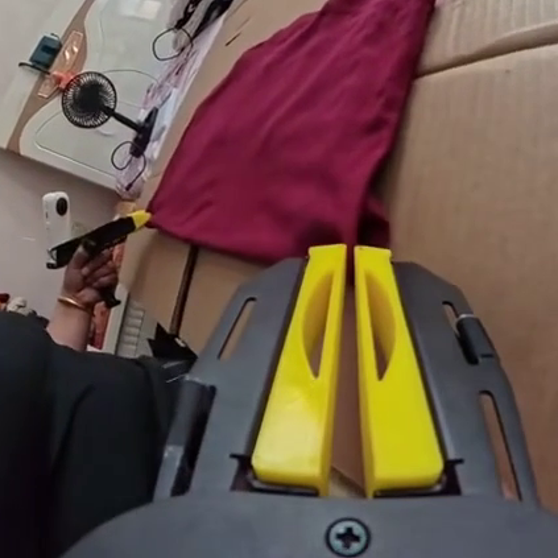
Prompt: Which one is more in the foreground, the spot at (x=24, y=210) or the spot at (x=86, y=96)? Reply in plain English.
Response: The spot at (x=86, y=96) is in front.

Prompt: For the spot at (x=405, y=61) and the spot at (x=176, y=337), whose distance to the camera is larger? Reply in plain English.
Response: The spot at (x=176, y=337) is the farther one.

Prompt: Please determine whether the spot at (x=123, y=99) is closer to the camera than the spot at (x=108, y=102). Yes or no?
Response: no

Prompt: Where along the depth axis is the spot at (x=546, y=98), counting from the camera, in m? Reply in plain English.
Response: Roughly 0.21 metres from the viewpoint.

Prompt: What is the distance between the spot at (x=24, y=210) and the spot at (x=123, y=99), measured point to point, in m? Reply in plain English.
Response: I'd say 1.00 metres.

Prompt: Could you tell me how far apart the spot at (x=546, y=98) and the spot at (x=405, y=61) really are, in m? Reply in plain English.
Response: roughly 0.16 metres

